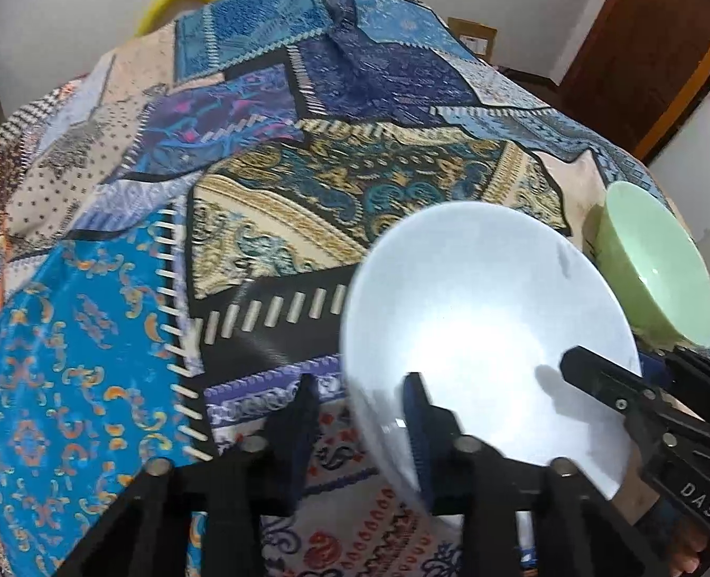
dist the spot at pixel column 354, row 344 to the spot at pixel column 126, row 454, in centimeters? It's about 12.7 cm.
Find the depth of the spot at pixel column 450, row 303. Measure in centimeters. About 14.2 cm.
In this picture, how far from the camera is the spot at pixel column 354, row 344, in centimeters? Roughly 9.3 cm.
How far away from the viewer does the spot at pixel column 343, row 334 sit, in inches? Depth: 3.6 in.
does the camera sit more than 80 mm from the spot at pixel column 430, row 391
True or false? true
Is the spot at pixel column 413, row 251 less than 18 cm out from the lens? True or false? true
